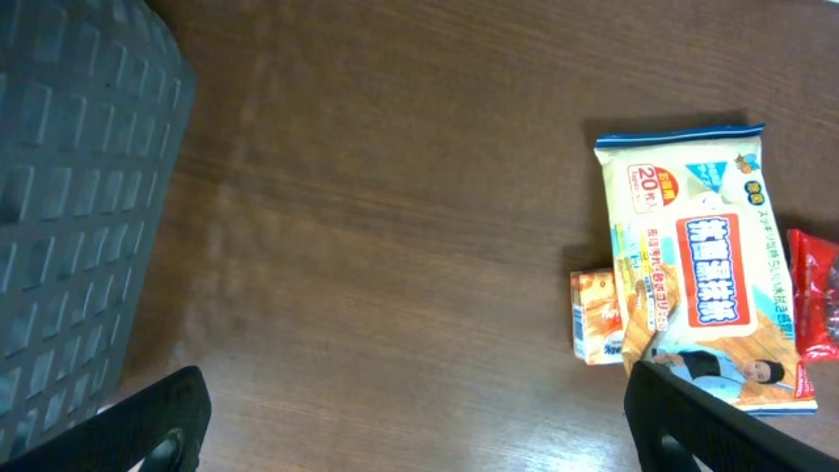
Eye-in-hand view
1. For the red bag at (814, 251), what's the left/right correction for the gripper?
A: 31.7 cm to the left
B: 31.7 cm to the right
B
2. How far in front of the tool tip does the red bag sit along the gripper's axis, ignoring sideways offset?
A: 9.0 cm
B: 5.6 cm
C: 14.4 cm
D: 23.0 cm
D
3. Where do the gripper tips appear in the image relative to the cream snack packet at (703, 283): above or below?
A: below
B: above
A
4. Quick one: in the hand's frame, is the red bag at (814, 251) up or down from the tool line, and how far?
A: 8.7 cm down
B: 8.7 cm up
A
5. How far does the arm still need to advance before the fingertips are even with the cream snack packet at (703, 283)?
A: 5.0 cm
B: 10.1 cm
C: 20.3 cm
C
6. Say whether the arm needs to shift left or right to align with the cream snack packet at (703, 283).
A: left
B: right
B
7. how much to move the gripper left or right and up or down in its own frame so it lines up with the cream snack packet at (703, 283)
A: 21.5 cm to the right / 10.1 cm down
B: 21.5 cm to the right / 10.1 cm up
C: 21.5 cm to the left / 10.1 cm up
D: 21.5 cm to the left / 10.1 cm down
A
